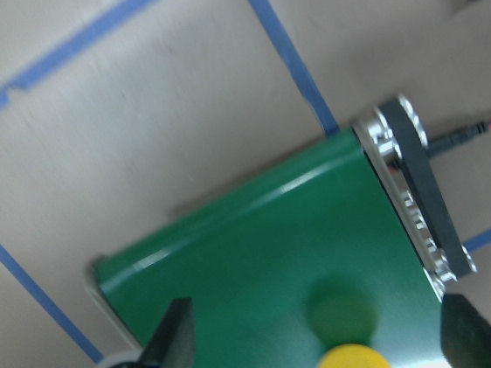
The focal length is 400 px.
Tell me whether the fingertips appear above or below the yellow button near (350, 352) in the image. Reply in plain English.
The fingertips appear above the yellow button near (350, 352) in the image.
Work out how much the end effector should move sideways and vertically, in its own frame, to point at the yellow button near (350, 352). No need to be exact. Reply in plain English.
To center the yellow button near (350, 352) on the tool axis, the gripper moves 3 cm right and 5 cm down.
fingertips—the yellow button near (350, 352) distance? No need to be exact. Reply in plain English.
The gap between the jaw tips and the yellow button near (350, 352) is about 8 cm.
